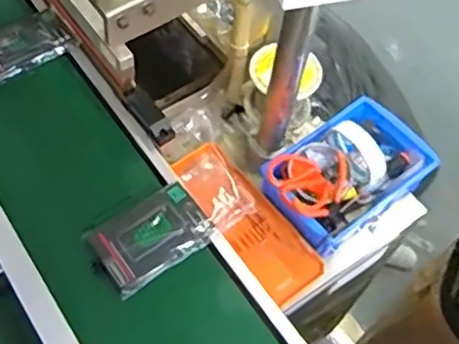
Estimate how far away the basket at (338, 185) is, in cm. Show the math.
Edges: (284, 216), (409, 125)
Physical size ≈ 21.0 cm
Size in the image = √((409 - 284)² + (216 - 125)²) = 155 px
Focal length ≈ 620 px
Distance = focal length × physical size / size in the image = 620 × 21.0 / 155 = 84.0 cm
